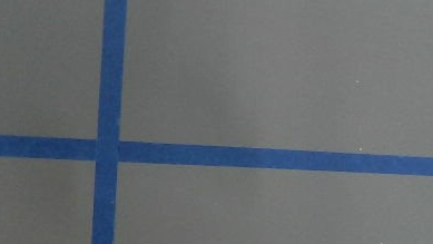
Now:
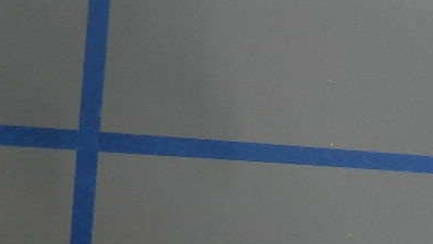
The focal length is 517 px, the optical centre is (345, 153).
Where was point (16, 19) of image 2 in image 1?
[29, 24]
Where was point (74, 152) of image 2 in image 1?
[92, 162]
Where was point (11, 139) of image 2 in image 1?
[27, 151]
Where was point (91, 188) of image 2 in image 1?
[111, 201]
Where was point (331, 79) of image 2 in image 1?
[359, 80]
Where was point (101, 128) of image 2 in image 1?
[121, 137]
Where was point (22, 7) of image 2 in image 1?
[35, 11]
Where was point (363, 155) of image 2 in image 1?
[394, 160]
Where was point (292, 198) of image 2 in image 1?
[320, 207]
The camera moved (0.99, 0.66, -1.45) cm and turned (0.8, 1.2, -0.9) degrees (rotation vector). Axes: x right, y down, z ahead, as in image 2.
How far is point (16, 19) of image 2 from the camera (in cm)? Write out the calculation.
In image 1: (29, 24)
Lens distortion: small
Without the rotation = (29, 24) rotated by (-0.8, -1.2, 0.9) degrees = (17, 25)
Disparity in y = 25 − 19 = 6 px, too small to triangulate
Estimated depth ≈ 25.2 cm
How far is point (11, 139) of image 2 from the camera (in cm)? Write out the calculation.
In image 1: (27, 151)
Lens distortion: small
Without the rotation = (27, 151) rotated by (-0.8, -1.2, 0.9) degrees = (12, 153)
Disparity in y = 153 − 139 = 14 px
Pixels from centre = 153 − 153 = 0 px
Depth = (focal length × move down − pixels from centre × move ahead) / disparity = (517 × 0.66 − 0 × (-1.45)) / 14 = (341.22 − 0) / 14 = 341.22 / 14 = 24.4 cm
